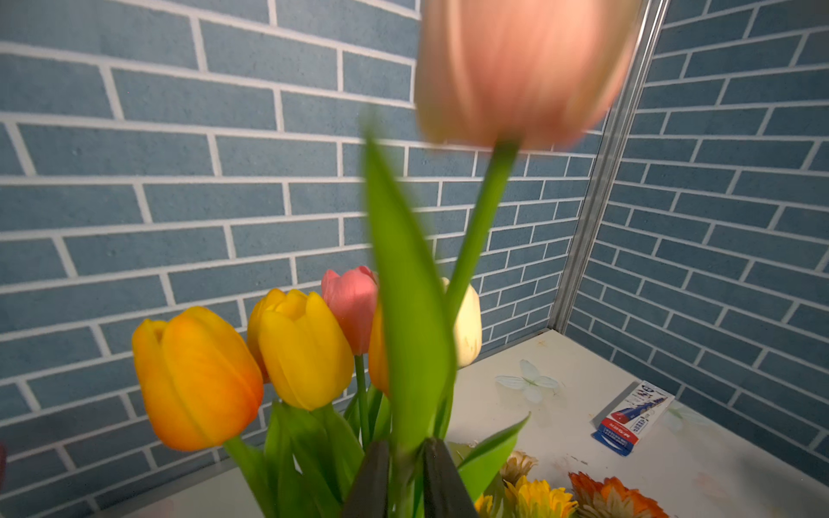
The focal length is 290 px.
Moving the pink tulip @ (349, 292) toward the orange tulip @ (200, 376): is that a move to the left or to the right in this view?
left
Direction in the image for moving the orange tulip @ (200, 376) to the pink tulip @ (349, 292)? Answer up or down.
up
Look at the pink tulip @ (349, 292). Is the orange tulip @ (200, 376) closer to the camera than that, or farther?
closer
